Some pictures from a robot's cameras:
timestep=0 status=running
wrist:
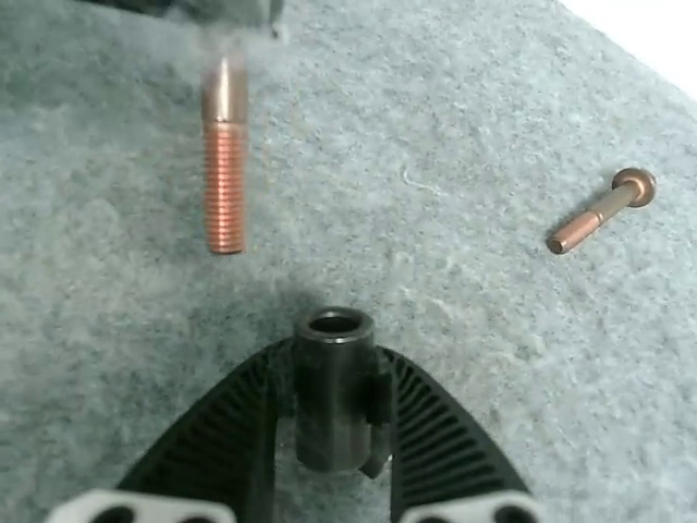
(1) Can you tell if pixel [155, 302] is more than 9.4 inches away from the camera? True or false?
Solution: false
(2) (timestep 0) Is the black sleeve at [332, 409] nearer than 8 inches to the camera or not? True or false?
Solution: true
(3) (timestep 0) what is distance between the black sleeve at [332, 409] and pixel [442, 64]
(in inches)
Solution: 8.9 inches
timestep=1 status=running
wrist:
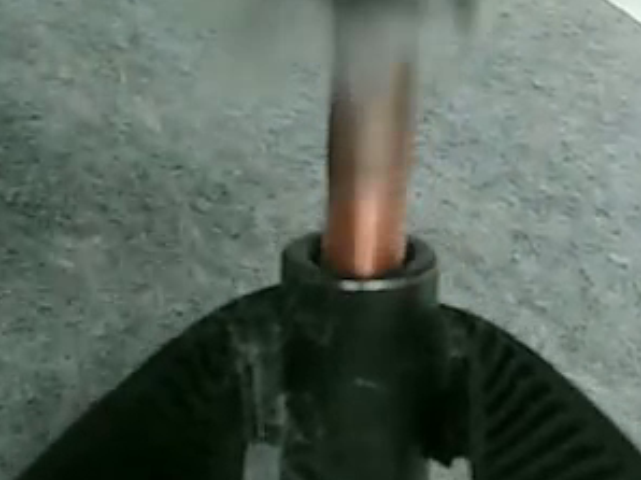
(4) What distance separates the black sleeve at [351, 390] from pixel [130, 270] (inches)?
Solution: 6.1 inches
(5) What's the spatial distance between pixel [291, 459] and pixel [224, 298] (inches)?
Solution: 5.6 inches
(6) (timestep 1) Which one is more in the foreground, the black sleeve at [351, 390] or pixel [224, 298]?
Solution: the black sleeve at [351, 390]
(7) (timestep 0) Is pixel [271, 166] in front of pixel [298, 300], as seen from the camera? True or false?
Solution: false
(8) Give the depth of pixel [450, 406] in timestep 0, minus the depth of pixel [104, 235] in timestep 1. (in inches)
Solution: -6.6 inches
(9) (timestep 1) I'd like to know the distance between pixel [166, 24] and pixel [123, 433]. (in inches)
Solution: 10.9 inches
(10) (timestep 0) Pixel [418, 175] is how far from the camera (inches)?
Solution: 8.7 inches
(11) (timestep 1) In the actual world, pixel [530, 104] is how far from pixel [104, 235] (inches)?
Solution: 7.8 inches
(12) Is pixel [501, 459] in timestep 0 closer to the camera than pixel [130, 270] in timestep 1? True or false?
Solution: true
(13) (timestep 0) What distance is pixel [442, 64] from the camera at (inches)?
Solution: 11.0 inches
